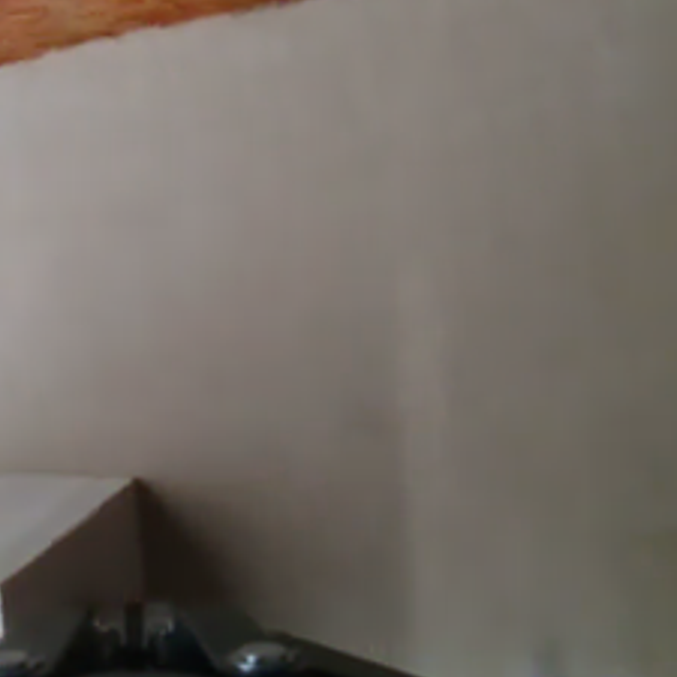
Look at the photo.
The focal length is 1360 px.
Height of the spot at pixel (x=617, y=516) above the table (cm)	0.0
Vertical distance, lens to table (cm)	25.1
